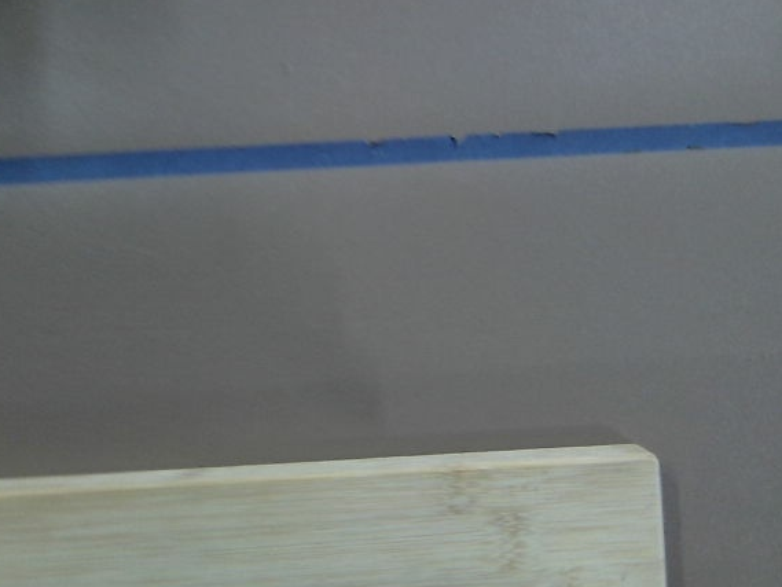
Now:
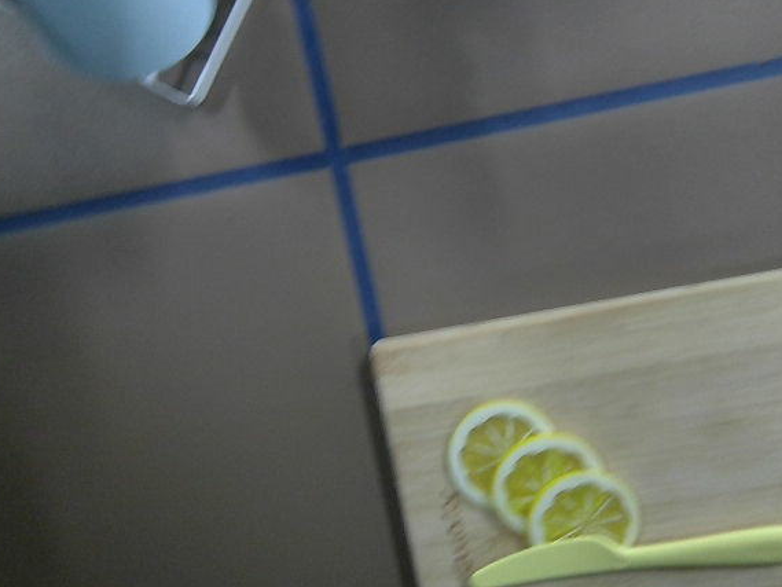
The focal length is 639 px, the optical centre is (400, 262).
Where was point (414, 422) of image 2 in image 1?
out of view
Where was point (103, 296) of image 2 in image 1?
out of view
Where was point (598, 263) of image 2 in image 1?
[81, 411]
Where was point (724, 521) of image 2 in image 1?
out of view
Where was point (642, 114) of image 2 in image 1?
[182, 193]
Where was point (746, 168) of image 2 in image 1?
[326, 295]
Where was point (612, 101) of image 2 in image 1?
[141, 166]
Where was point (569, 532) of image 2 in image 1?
out of view
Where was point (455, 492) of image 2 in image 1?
out of view
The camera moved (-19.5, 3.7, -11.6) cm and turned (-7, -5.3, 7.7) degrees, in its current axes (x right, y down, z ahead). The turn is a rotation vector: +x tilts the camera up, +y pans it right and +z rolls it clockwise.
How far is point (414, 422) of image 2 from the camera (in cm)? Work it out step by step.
Match in image 1: out of view, so can't triangulate
Depth by eye ~ 35.1 cm
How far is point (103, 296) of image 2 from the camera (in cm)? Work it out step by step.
Match in image 1: out of view, so can't triangulate
Depth by eye ~ 37.1 cm
